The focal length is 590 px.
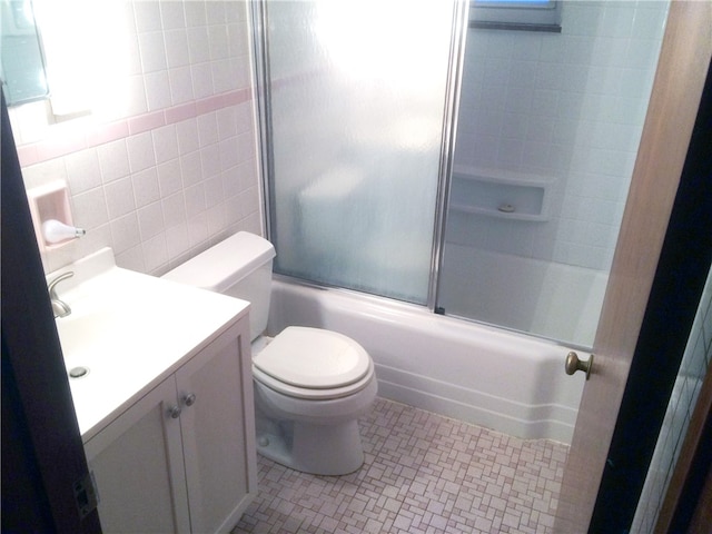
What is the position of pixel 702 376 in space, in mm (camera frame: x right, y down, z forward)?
(455, 144, 776)

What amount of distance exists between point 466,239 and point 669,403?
2.17 m

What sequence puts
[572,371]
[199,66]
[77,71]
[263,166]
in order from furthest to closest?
[263,166]
[199,66]
[77,71]
[572,371]

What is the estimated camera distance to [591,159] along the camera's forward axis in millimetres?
2570

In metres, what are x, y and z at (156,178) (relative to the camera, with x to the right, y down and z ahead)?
(-0.63, -0.28, 1.86)

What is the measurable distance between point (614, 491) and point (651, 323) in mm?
288

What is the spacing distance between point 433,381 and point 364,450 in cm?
38

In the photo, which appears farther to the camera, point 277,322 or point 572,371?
point 277,322

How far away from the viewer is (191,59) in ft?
6.25

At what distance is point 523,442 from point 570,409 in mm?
215

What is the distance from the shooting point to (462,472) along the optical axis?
82.0 inches

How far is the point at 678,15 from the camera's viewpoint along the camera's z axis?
88cm

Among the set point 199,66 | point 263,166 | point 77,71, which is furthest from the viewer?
point 263,166

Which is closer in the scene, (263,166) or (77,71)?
(77,71)

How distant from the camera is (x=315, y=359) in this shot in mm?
1981

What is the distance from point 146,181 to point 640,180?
1401mm

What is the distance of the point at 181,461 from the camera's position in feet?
4.78

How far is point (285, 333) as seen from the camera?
2.14 m

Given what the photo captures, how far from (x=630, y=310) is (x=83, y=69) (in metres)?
1.43

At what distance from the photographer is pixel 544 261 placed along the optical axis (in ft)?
9.20

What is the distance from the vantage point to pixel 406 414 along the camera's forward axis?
238 centimetres

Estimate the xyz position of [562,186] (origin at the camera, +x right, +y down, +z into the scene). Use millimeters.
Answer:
(933, -365, 2676)

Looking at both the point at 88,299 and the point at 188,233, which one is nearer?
the point at 88,299
